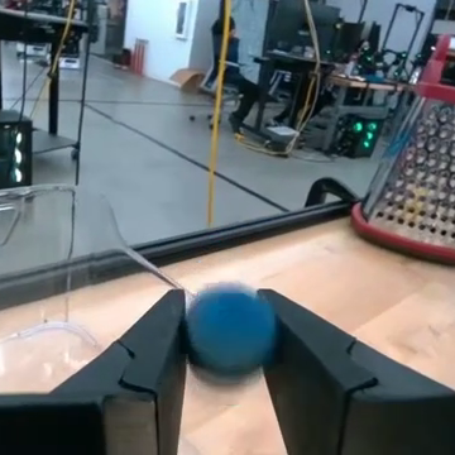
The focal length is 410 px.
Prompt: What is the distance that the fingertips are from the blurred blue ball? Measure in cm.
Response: 2.4cm.

